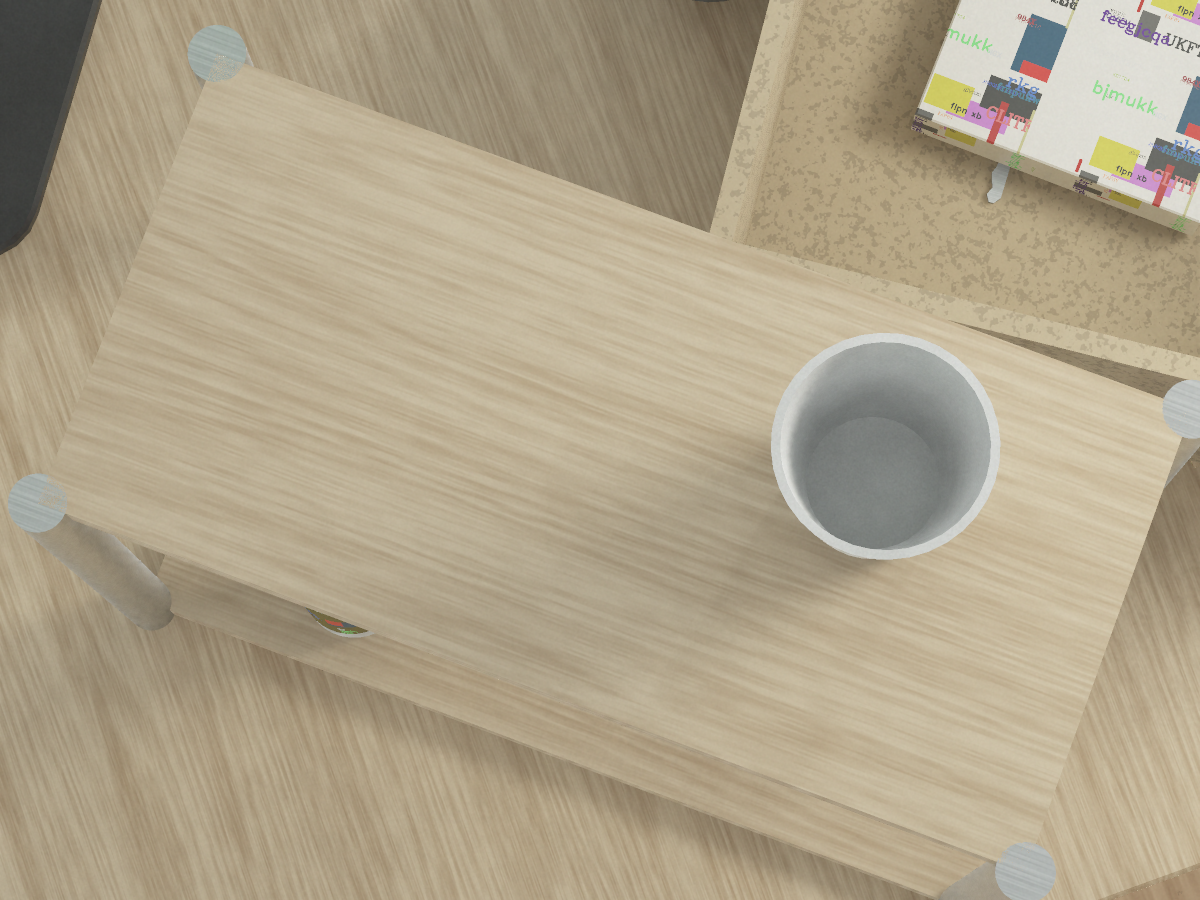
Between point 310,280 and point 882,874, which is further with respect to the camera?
point 882,874

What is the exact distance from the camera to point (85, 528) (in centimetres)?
144.0

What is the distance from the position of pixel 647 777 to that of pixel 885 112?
29.8 cm

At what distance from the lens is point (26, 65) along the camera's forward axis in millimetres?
1728

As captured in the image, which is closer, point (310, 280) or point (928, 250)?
point (310, 280)

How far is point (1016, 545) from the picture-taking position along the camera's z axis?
4.549 ft

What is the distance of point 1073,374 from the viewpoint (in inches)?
54.93

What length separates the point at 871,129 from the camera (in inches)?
67.92

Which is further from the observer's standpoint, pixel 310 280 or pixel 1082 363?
pixel 1082 363

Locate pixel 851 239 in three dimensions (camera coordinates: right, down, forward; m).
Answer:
(0.105, -0.088, 1.718)

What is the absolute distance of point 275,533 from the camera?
1.392 metres

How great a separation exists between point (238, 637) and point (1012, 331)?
1.183 ft

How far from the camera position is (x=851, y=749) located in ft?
4.519

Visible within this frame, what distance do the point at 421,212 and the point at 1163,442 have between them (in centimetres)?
26.5

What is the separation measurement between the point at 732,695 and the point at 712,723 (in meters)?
0.012

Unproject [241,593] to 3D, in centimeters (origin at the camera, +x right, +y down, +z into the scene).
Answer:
(-14.7, 5.9, 168.6)

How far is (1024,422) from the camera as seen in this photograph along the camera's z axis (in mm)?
1393
